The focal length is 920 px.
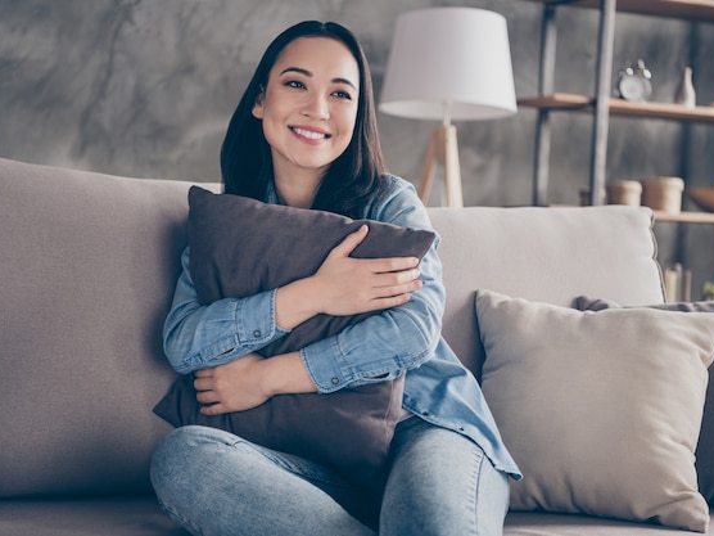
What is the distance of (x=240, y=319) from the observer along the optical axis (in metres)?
1.41

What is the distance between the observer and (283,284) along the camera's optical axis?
1.44 metres

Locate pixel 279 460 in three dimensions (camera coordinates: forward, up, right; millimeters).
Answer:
(1335, -279, -113)

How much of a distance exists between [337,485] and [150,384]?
1.20 feet

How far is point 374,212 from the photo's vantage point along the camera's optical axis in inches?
62.7

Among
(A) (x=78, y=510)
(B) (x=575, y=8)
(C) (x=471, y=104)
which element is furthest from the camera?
(B) (x=575, y=8)

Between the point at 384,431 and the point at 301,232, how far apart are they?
334 millimetres

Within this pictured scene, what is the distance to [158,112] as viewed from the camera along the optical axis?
3445 mm

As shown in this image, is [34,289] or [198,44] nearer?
[34,289]

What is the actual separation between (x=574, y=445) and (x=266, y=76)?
85 cm

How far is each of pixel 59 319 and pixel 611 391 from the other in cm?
91

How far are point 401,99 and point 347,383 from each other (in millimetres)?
1763

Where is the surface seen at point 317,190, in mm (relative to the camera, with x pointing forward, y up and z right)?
(1695, 142, -72)

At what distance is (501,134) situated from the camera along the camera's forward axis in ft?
12.6

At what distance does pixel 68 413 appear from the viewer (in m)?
1.47

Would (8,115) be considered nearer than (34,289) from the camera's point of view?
No

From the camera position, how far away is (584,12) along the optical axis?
12.7ft

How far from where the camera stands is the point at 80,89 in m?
3.35

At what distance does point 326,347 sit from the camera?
140 cm

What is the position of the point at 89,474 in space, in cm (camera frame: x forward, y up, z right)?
(148, -33, -43)

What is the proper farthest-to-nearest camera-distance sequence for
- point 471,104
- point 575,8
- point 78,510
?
1. point 575,8
2. point 471,104
3. point 78,510

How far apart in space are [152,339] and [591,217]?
94cm

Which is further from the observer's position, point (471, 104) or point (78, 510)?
point (471, 104)
